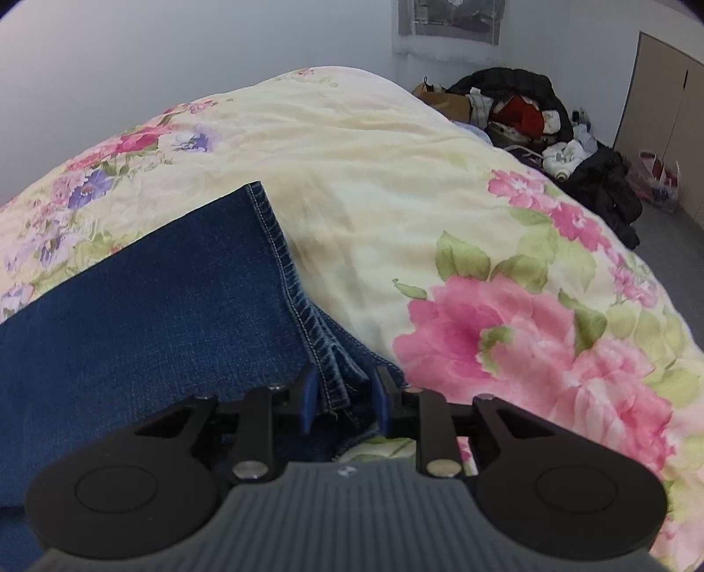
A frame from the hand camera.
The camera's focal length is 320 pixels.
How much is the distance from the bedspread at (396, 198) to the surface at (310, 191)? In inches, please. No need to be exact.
3

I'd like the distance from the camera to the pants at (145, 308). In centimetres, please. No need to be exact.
20

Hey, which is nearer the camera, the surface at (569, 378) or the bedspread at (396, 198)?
surface at (569, 378)

